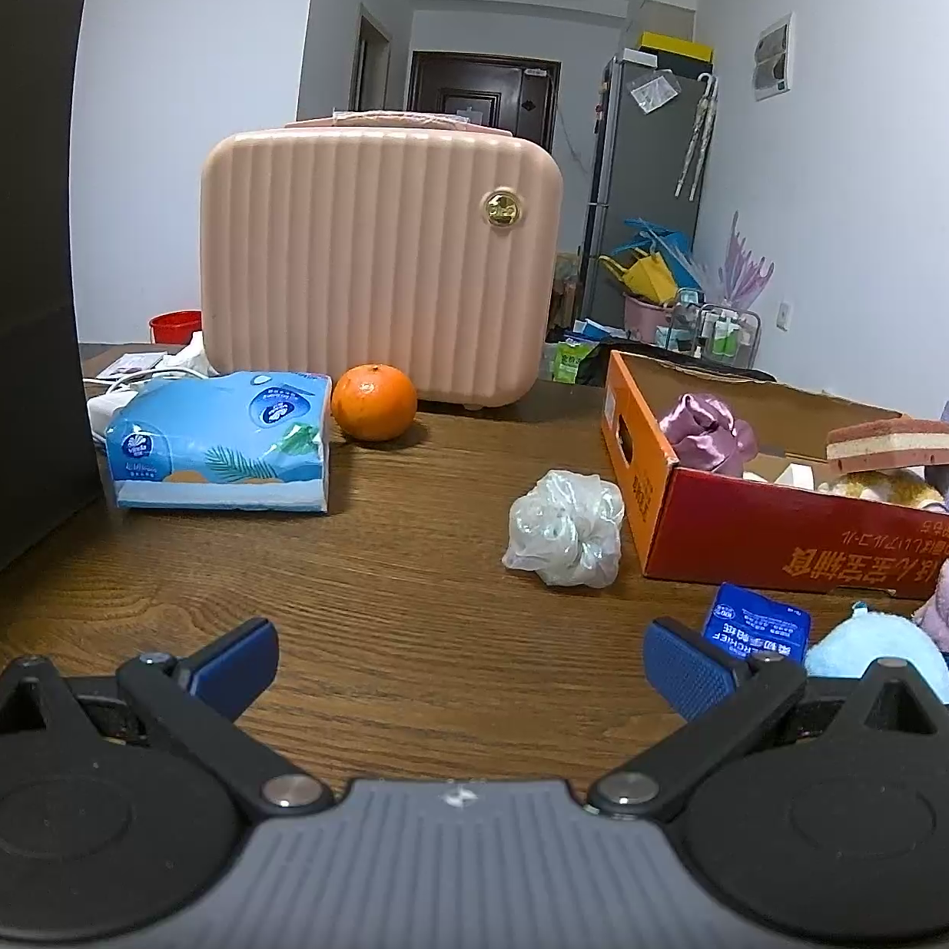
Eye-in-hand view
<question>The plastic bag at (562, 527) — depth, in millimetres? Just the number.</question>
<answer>280</answer>
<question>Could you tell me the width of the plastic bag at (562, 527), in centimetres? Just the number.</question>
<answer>6</answer>
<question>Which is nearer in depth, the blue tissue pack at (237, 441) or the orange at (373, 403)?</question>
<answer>blue tissue pack</answer>
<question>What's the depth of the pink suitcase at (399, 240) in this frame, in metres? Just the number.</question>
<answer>0.42</answer>
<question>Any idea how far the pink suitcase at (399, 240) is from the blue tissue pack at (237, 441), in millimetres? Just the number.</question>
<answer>214</answer>
